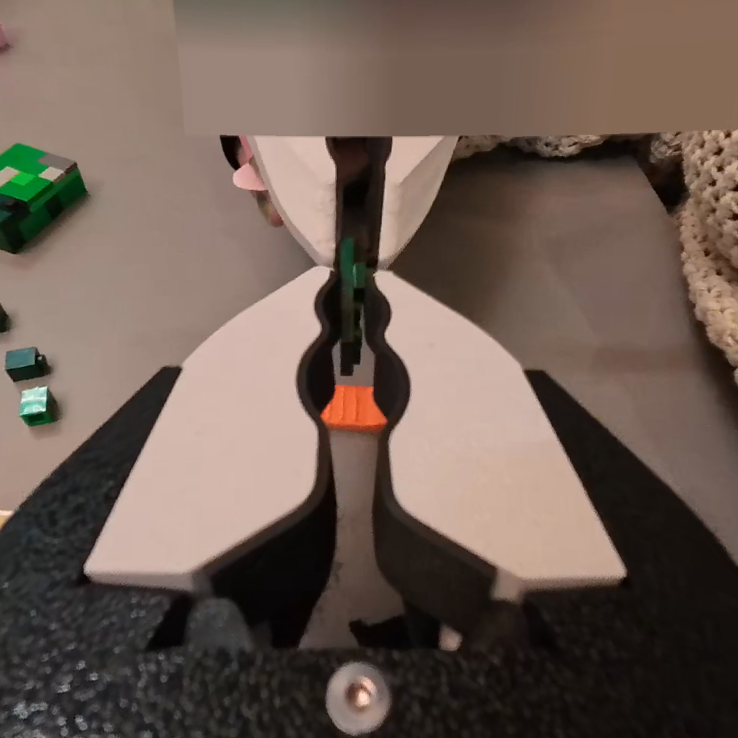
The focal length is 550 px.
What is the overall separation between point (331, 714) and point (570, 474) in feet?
0.145

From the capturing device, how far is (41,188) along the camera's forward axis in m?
0.224

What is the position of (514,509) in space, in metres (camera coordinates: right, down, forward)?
(0.019, 0.017, 0.074)

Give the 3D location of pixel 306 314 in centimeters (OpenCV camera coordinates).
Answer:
(-1.3, -1.2, 10.9)

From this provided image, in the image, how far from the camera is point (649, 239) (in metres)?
0.268

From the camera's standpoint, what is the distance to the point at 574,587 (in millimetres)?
67

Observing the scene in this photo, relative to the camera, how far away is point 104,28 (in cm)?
33.7

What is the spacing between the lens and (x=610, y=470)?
0.080m

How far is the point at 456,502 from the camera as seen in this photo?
0.245 ft

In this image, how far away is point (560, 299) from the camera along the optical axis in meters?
0.241

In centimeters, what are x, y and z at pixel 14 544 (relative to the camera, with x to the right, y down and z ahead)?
(-4.3, 2.1, 6.8)

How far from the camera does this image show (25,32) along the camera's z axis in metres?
0.324

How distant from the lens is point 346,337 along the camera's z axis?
134 mm

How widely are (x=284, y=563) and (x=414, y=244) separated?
7.92 inches
